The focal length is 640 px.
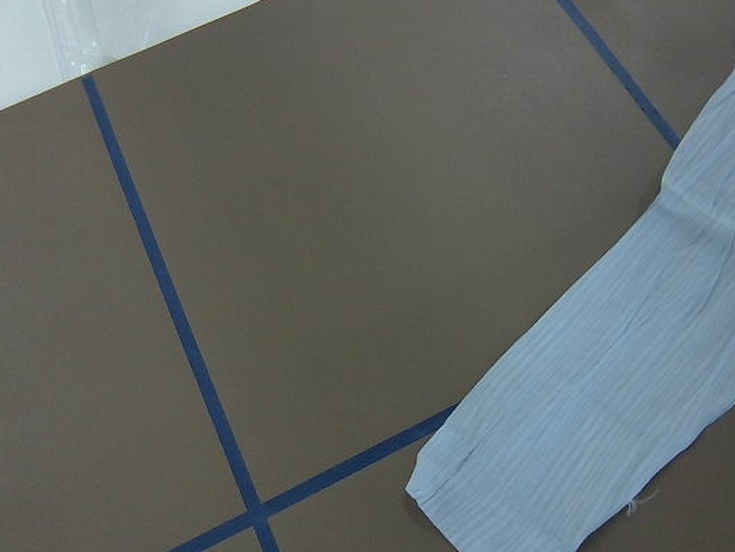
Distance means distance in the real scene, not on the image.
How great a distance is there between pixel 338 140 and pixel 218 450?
25.5 cm

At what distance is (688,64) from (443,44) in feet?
0.66

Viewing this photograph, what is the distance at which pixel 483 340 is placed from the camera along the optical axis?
1.480 ft

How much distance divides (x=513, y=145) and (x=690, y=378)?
0.708ft

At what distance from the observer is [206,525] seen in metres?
0.42

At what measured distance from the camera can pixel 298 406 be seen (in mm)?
445

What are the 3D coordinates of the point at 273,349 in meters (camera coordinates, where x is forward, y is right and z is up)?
(0.461, -0.067, -0.053)

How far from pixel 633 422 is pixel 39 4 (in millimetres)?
730

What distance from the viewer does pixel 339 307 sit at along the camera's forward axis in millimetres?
469

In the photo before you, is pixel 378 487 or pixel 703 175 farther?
pixel 703 175

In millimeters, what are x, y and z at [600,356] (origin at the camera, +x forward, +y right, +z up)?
(439, 162, -56)

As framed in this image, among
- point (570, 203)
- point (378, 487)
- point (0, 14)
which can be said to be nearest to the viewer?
point (378, 487)

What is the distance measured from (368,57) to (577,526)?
15.61 inches

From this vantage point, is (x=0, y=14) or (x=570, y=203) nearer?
(x=570, y=203)

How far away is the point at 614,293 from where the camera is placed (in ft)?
1.50

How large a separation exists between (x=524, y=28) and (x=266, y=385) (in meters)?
0.36

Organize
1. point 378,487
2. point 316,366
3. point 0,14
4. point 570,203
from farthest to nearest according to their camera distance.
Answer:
1. point 0,14
2. point 570,203
3. point 316,366
4. point 378,487

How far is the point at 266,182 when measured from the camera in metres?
0.51

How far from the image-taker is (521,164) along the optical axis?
1.636ft

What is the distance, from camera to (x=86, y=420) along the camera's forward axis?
1.489ft

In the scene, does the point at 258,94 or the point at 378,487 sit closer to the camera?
the point at 378,487

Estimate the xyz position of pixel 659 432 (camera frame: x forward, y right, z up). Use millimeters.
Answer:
(418, 194, -104)

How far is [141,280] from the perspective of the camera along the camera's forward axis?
0.49m
